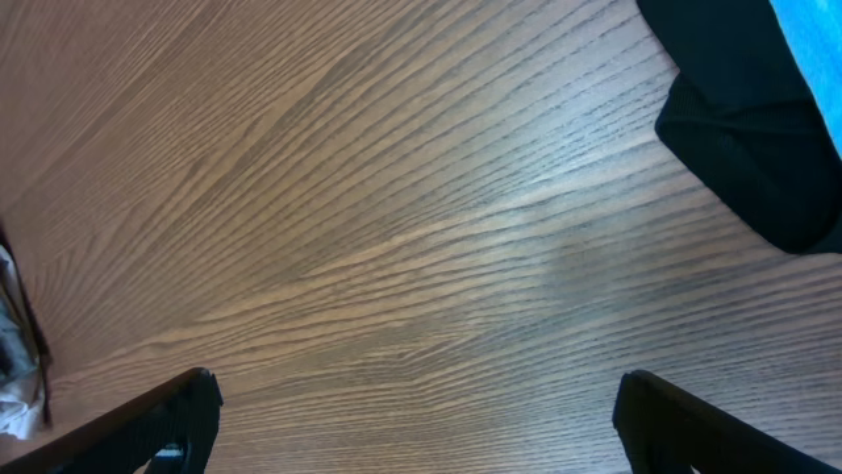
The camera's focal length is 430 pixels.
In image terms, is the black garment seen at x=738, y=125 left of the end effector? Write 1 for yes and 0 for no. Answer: 0
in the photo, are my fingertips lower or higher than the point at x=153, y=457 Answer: higher
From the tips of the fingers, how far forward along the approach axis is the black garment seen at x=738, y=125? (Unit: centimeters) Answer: 10.9 cm
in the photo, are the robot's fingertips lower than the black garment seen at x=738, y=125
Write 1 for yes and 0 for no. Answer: 1
